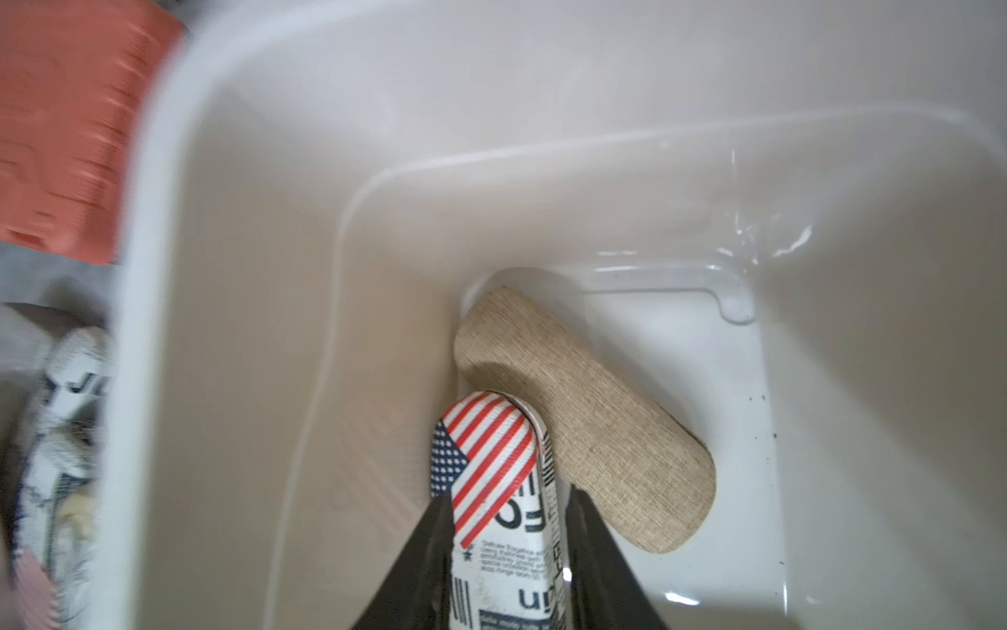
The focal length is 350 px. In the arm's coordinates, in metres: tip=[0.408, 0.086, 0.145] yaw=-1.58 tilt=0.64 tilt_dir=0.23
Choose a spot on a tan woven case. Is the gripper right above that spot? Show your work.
Tan woven case: at (589, 425)
Where the gripper would land: (531, 452)
Gap right in the image ~ 0.029 m
Gap up in the image ~ 0.010 m
Image right, in the arm's axes = (cos(yaw), sin(yaw)) = (cos(-1.58), sin(-1.58)) = (-0.009, -1.000)
Image up, in the arm's axes = (-sin(yaw), cos(yaw)) = (1.000, -0.009)
Move = gap right * image right + gap up * image up = 0.029 * (-0.009, -1.000) + 0.010 * (1.000, -0.009) = (0.010, -0.029) m
Goal = tip + move = (0.408, 0.086) + (0.010, -0.029) = (0.418, 0.057) m
Distance to move = sqrt(0.010**2 + (-0.029)**2) = 0.031 m
Lined up (within 0.02 m)? 0.031 >= 0.02, so no
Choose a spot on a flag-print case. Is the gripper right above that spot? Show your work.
Flag-print case: at (490, 464)
Where the gripper would land: (531, 452)
Gap right in the image ~ -0.020 m
Gap up in the image ~ -0.006 m
Image right, in the arm's axes = (cos(yaw), sin(yaw)) = (cos(-1.58), sin(-1.58)) = (-0.009, -1.000)
Image up, in the arm's axes = (-sin(yaw), cos(yaw)) = (1.000, -0.009)
Move = gap right * image right + gap up * image up = -0.020 * (-0.009, -1.000) + (-0.006) * (1.000, -0.009) = (-0.006, 0.020) m
Goal = tip + move = (0.408, 0.086) + (-0.006, 0.020) = (0.402, 0.106) m
Distance to move = sqrt((-0.006)**2 + 0.020**2) = 0.021 m
Lined up (within 0.02 m)? 0.021 >= 0.02, so no
